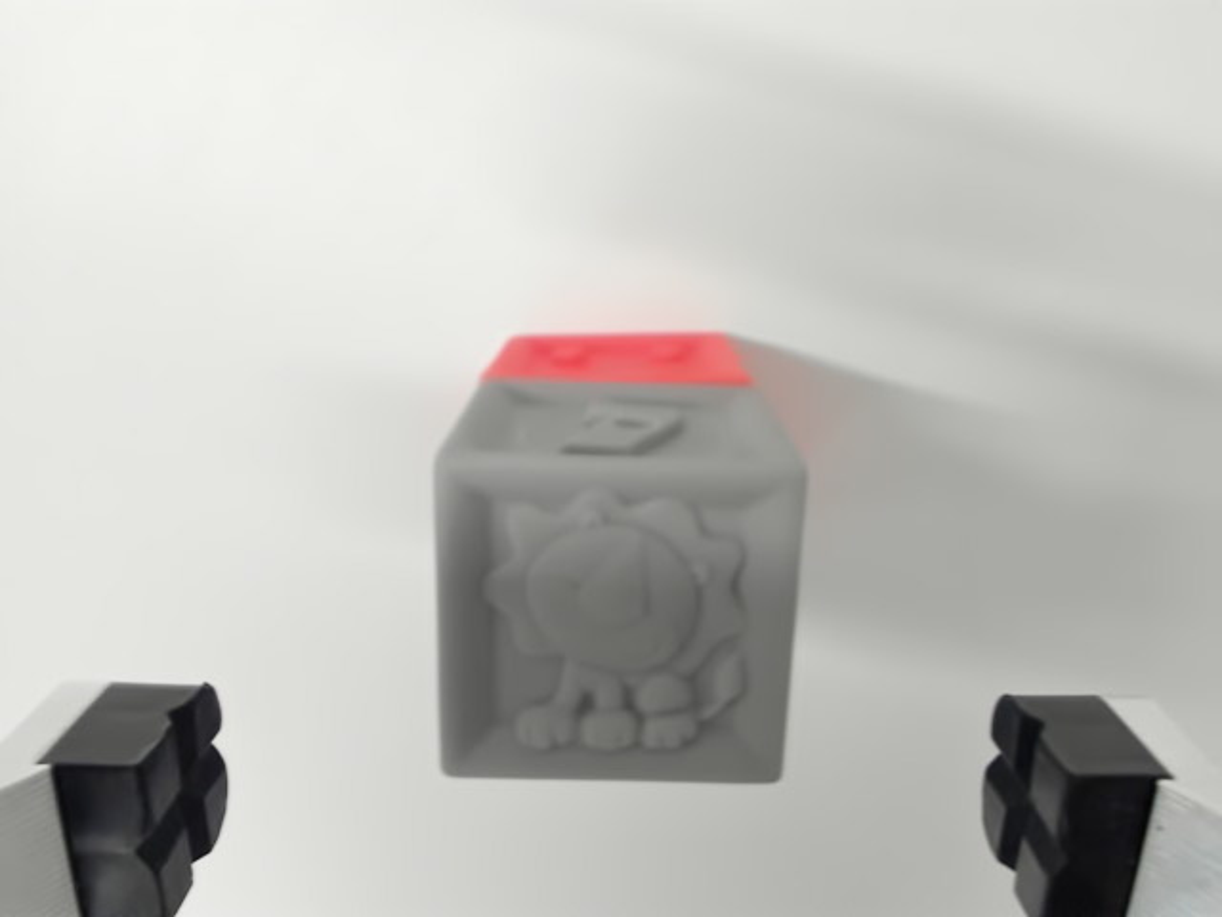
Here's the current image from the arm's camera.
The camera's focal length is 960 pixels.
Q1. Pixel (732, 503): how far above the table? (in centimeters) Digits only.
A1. 10.6

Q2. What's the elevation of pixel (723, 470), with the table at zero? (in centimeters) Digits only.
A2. 10.4

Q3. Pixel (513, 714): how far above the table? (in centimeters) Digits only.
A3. 10.6

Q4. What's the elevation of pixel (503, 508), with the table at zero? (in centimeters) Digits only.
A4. 10.5

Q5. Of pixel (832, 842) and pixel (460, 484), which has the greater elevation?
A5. pixel (460, 484)

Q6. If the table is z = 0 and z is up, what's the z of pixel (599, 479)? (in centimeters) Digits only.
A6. 10.4

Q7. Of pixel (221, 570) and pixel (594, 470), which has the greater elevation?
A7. pixel (594, 470)

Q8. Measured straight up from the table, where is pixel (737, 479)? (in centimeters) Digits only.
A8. 10.5

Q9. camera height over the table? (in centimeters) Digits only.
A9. 24.1

